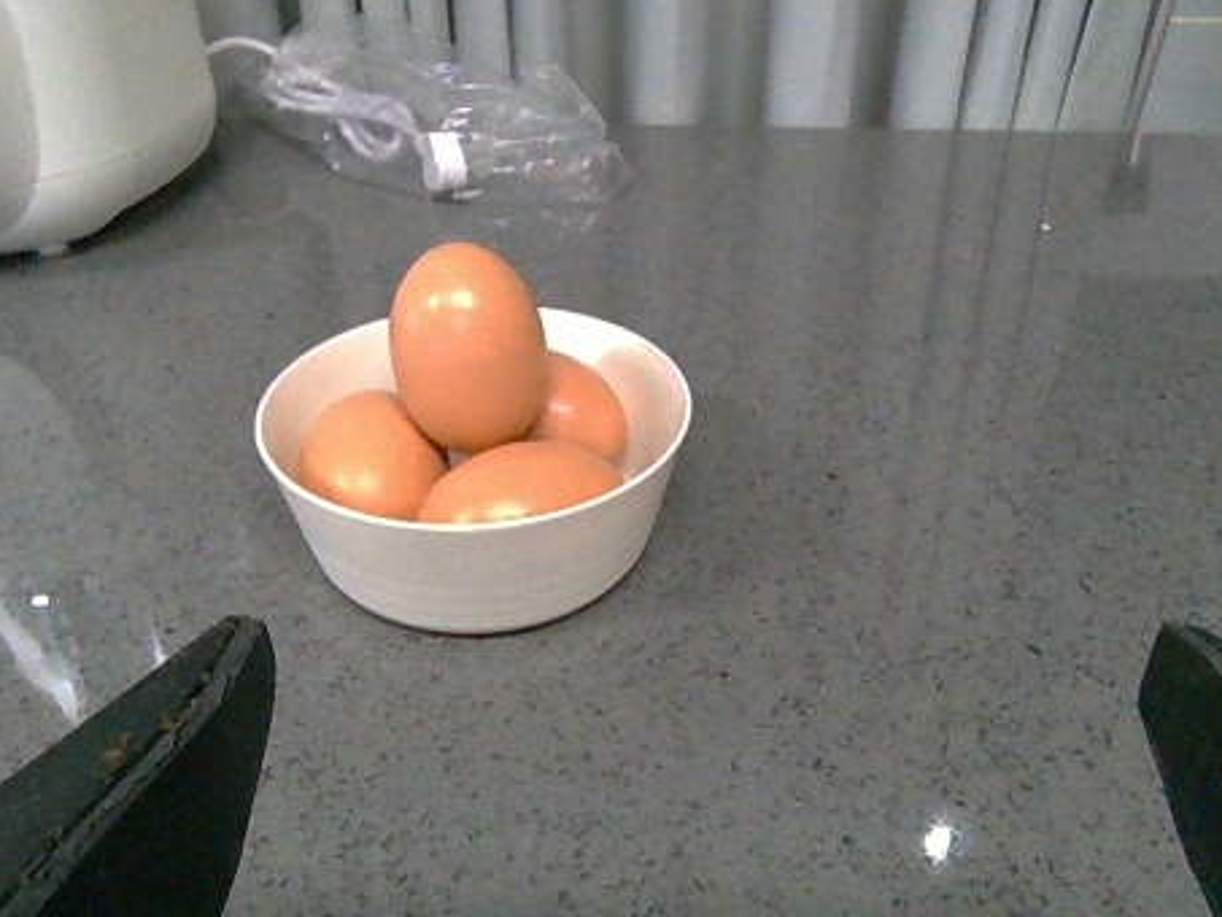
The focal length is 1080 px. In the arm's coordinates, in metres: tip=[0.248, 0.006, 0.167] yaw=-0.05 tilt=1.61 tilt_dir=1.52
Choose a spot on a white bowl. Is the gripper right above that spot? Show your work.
White bowl: pixel (481, 575)
Going straight down, the gripper lands: below the image
Error right in the image ≈ -0.040 m
Error up in the image ≈ 0.135 m
Image right, in the arm's axes = (cos(yaw), sin(yaw)) = (cos(-0.05), sin(-0.05)) = (0.999, -0.050)
Image up, in the arm's axes = (-sin(yaw), cos(yaw)) = (0.050, 0.999)
Move = error right × image right + error up × image up = -0.040 × (0.999, -0.050) + 0.135 × (0.050, 0.999) = (-0.033, 0.137) m
Target = tip + move = (0.248, 0.006) + (-0.033, 0.137) = (0.215, 0.143) m
Distance to move = √((-0.033)² + 0.137²) = 0.141 m
Lined up (within 0.02 m)? 0.141 ≥ 0.02, so no
